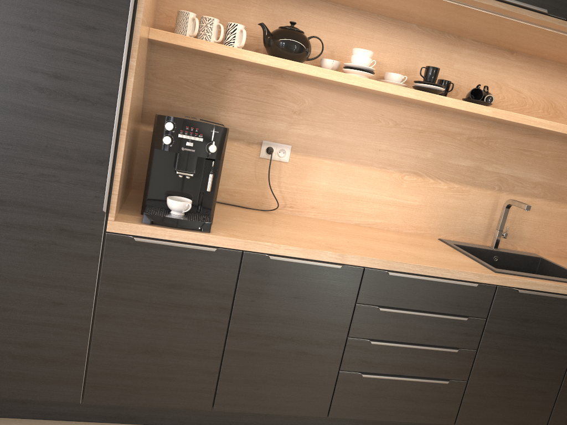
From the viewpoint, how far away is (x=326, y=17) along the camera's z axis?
7.52 ft

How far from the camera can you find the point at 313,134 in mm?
2411

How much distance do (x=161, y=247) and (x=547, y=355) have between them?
1811mm

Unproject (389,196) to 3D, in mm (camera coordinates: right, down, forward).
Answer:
(555, -83, 2569)

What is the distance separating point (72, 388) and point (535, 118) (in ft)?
7.68

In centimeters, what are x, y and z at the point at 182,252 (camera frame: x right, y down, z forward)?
(-37, 15, 182)

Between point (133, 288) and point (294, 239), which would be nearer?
point (133, 288)

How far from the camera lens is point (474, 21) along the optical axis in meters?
2.10

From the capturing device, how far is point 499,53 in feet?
8.20

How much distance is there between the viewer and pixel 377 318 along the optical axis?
6.71 feet

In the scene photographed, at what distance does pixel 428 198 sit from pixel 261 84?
42.0 inches

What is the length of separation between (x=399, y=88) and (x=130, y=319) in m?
1.48

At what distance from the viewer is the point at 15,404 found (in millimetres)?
1882

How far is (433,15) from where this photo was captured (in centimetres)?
213

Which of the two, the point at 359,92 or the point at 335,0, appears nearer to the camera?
the point at 335,0

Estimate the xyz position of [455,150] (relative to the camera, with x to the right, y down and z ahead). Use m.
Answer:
(0.90, -0.32, 2.58)

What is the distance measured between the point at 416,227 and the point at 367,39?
1.00 metres

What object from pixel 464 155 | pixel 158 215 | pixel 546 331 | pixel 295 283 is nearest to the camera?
pixel 158 215

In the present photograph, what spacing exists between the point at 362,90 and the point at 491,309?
3.77 ft

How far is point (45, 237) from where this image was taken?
171 cm

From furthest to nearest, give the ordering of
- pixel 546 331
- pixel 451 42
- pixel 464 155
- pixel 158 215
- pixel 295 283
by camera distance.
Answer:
pixel 464 155 → pixel 451 42 → pixel 546 331 → pixel 295 283 → pixel 158 215

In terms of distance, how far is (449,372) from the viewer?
2.18m

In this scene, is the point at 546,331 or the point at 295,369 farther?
the point at 546,331
